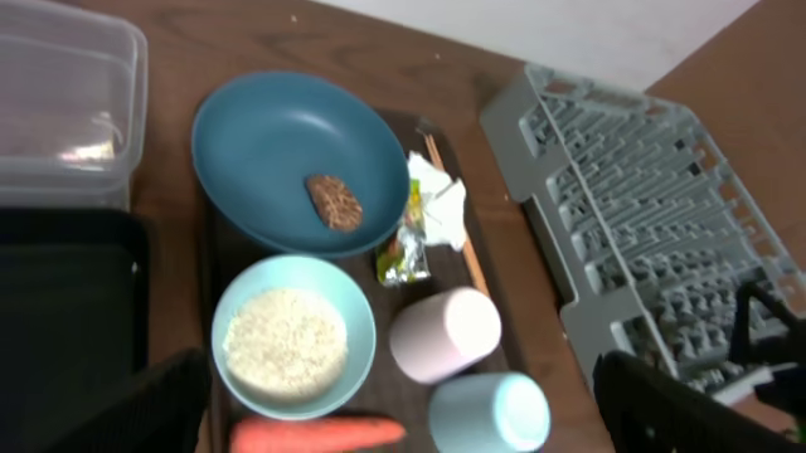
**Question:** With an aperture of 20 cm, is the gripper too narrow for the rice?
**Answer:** no

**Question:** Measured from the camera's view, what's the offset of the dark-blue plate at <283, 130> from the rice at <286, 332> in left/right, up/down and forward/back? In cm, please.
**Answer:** left by 3.1 / up by 18.4 / forward by 9.7

